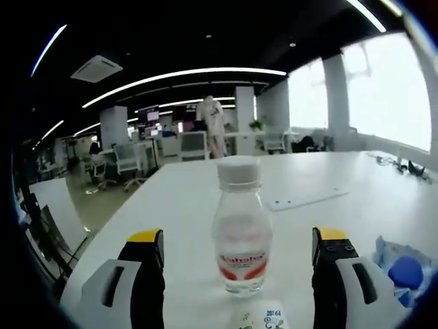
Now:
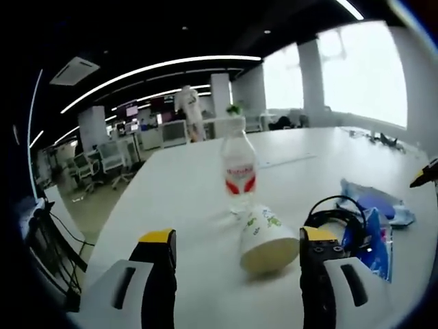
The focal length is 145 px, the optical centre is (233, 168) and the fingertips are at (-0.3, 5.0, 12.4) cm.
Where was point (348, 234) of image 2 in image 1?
out of view
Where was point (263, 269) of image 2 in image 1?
out of view
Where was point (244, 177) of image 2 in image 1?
[247, 266]
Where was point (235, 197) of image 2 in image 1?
[231, 281]
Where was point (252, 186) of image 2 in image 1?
[258, 273]
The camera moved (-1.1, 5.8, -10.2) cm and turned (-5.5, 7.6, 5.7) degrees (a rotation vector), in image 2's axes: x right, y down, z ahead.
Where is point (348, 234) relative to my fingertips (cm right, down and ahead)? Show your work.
Match in image 1: out of view, so can't triangulate
Estimated depth ≈ 16.1 cm
Right of the camera ≈ 18.6 cm
Down from the camera ≈ 10.6 cm
Offset = (right, down, depth) - fingertips = (18.6, 10.6, 16.1) - (-0.3, 5.0, 12.4) = (18.9, 5.6, 3.7) cm
Would closing now pinch that exact spot? no
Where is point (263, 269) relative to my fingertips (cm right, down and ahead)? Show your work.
Match in image 1: out of view, so can't triangulate
Estimated depth ≈ 14.1 cm
Right of the camera ≈ 3.6 cm
Down from the camera ≈ 11.9 cm
Offset = (right, down, depth) - fingertips = (3.6, 11.9, 14.1) - (-0.3, 5.0, 12.4) = (3.9, 6.9, 1.7) cm
Would closing now pinch that exact spot? no
